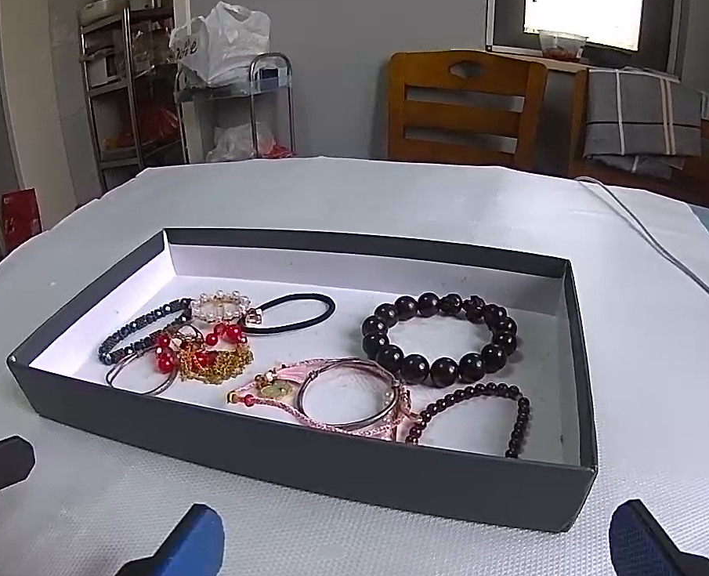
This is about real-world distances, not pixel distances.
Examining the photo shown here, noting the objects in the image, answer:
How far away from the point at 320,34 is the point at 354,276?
117.7 cm

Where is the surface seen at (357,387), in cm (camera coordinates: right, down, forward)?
(0.1, 5.0, 24.1)

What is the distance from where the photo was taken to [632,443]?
19.6 cm

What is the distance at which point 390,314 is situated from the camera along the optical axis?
280 millimetres

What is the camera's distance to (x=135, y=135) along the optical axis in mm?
2270

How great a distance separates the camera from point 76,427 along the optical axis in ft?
0.74

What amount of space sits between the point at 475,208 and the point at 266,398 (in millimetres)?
314

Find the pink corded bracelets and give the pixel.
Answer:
[332,396]

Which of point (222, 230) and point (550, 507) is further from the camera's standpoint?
point (222, 230)

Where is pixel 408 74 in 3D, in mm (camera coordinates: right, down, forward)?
(129, -584, 1216)

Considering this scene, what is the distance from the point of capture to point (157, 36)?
2.25 m

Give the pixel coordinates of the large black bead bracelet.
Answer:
(439,338)

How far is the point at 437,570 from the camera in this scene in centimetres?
15.2

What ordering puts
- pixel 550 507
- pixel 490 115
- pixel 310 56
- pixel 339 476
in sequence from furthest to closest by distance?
pixel 310 56 → pixel 490 115 → pixel 339 476 → pixel 550 507

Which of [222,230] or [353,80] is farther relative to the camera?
[353,80]

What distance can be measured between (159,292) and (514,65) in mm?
1067

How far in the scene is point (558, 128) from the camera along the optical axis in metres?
1.11

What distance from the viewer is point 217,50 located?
111.1 cm

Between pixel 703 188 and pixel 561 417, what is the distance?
3.530 ft
